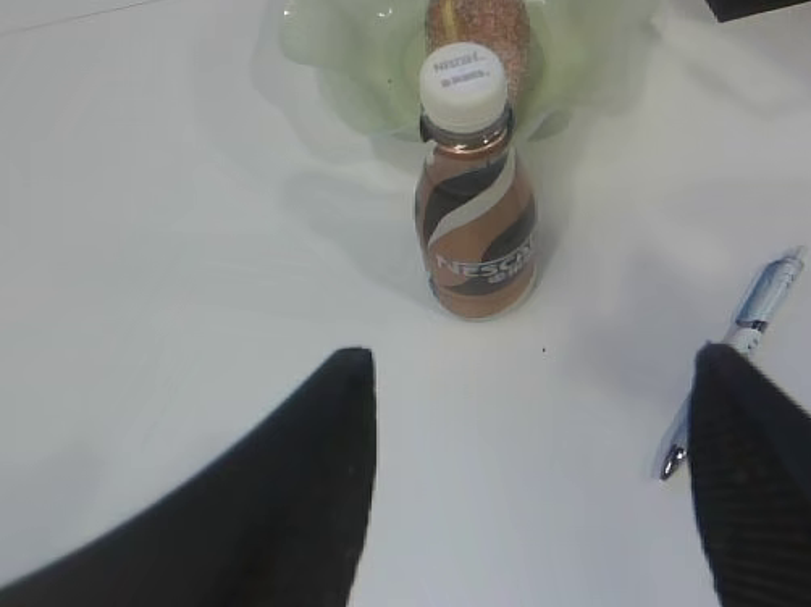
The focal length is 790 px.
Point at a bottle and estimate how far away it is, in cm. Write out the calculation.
Position in the image: (475, 202)
Edges: (420, 180), (529, 180)
Apparent size = 529 - 420 = 109 px
True size ~ 4.7 cm
Distance from the camera = focal length * true size / apparent size = 790 * 4.7 / 109 = 34.1 cm
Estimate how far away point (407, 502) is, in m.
0.361
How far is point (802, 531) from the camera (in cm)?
7.9
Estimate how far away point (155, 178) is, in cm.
46.0
